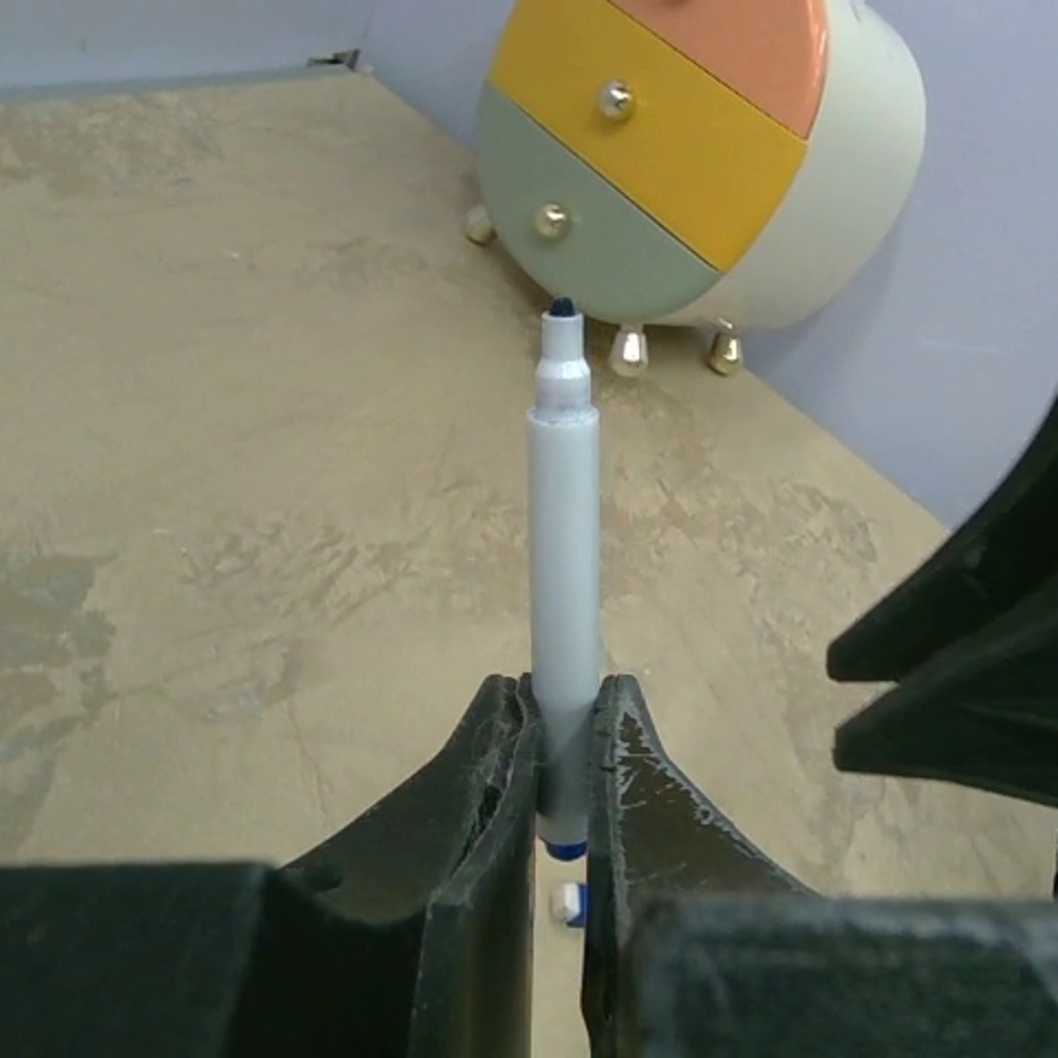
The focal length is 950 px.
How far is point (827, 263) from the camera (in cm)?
60.5
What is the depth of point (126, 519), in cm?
37.2
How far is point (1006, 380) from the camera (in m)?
0.70
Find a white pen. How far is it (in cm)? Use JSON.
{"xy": [565, 424], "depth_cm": 11.5}
